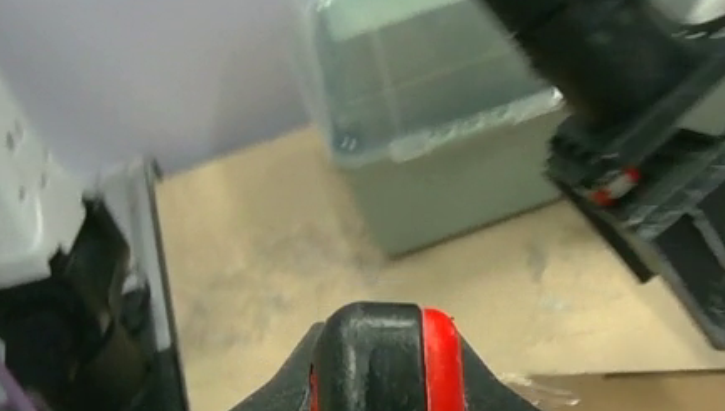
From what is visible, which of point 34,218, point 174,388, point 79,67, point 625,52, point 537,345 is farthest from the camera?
point 79,67

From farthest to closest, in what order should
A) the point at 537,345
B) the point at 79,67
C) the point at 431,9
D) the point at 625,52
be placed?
the point at 79,67, the point at 537,345, the point at 431,9, the point at 625,52

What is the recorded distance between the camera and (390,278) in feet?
1.769

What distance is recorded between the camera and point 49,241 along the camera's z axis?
38.8 cm

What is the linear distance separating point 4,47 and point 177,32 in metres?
0.148

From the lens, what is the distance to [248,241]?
0.611 m

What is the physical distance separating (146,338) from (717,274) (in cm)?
39.8

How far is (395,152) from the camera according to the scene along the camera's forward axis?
1.527 feet

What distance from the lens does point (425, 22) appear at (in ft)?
1.434

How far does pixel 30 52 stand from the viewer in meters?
0.651

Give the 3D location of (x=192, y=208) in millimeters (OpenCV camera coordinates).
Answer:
(-153, 2, 666)

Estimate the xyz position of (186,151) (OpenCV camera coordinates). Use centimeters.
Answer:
(-17.9, -5.6, 74.9)

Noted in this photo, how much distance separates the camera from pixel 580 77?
0.292 m

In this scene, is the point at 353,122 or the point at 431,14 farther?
the point at 353,122

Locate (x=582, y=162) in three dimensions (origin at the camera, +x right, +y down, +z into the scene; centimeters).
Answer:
(9.2, -1.8, 30.0)

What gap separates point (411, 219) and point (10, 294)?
0.259 meters

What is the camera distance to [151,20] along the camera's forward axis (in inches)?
26.20

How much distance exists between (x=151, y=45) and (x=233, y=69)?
0.079 meters

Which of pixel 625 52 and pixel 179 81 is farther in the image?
pixel 179 81

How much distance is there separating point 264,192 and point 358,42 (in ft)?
0.834

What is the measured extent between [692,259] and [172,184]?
52.7 cm

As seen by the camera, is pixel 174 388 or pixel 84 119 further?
pixel 84 119

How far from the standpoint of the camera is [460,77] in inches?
18.16
